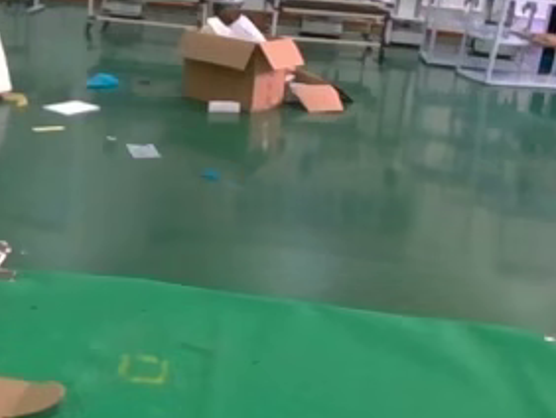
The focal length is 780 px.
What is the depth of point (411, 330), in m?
0.738
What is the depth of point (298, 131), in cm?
402.8
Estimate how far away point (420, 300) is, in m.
2.441
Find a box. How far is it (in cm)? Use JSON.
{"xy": [223, 69], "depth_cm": 428.3}
